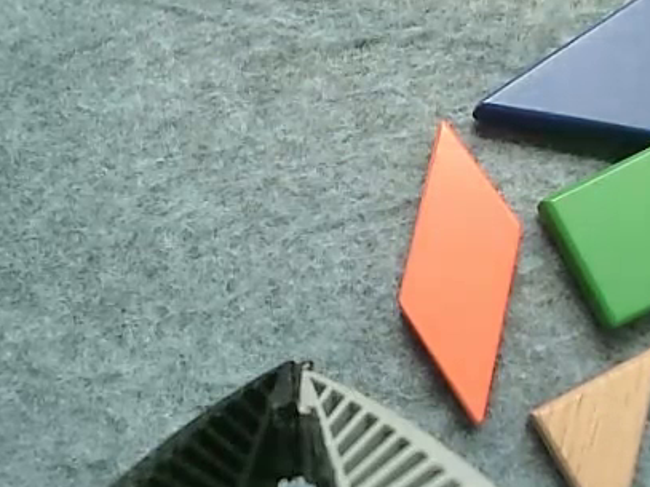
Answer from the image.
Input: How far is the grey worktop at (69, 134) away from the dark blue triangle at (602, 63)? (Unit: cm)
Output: 14.2 centimetres
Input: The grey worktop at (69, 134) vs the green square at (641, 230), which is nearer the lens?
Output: The green square
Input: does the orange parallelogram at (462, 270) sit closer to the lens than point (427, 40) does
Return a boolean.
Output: True
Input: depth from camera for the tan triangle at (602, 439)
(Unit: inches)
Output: 6.3 inches
